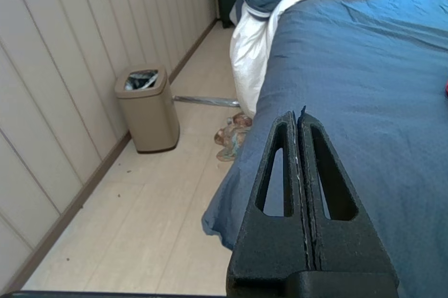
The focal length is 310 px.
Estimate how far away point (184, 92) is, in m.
1.518
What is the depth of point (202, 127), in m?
1.313
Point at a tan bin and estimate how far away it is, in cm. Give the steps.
Pixel: (146, 104)
Edges: (136, 65), (157, 151)
Size in pixels = √((157 - 136)² + (151 - 65)²) = 89 px
True size ≈ 33.5 cm
Depth = focal length × true size / size in pixels = 310 × 33.5 / 89 = 116.7 cm
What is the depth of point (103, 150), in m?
1.109
